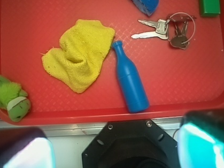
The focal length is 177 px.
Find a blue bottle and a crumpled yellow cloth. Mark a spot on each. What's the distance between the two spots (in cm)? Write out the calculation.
Blue bottle: pixel (130, 78), depth: about 25.3 cm
Crumpled yellow cloth: pixel (80, 54), depth: about 23.8 cm
Offset across the image: about 7.7 cm
Depth offset = 25.3 - 23.8 = 1.5 cm
Distance = sqrt(offset across the image^2 + depth offset^2) = sqrt(7.7^2 + 1.5^2) = 7.8 cm
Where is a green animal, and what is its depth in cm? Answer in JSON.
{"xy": [9, 98], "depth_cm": 24.9}
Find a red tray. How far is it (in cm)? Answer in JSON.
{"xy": [207, 89], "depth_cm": 28.7}
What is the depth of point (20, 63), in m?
0.28
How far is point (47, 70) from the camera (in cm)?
27.3
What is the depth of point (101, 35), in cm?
26.3
